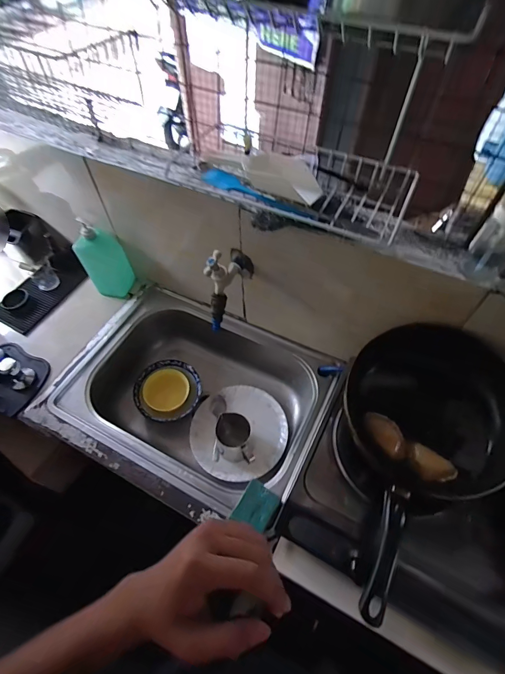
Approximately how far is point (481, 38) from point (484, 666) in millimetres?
877

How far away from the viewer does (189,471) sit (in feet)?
2.445

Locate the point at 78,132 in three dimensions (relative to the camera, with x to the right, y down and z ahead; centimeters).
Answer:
(-37.9, -44.4, 76.8)

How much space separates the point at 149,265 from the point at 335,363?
572mm

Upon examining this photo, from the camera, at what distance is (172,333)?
3.354ft

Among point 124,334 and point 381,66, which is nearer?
point 381,66

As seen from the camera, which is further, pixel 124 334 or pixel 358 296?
pixel 124 334

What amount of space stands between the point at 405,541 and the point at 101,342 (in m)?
0.807

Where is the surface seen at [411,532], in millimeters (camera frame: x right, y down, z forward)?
(306, 376, 679)

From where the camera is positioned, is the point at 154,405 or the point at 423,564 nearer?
the point at 423,564

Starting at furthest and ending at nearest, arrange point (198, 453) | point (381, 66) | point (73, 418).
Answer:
point (198, 453) > point (73, 418) > point (381, 66)

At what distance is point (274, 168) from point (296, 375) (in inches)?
21.66

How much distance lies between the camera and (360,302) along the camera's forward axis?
2.381 feet

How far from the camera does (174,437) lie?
89.9 cm

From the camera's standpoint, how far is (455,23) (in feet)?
1.093

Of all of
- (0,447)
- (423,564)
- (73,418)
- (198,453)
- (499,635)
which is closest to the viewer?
(499,635)

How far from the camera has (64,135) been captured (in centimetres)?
76.0

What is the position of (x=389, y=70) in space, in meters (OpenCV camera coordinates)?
(0.180, -0.349, 0.463)

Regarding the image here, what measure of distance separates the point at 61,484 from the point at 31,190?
0.860 meters

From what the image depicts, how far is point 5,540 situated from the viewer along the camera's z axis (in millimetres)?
1076

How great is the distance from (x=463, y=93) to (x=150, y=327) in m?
0.823

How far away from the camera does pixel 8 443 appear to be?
0.984m

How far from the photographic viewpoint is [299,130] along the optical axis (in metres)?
0.576
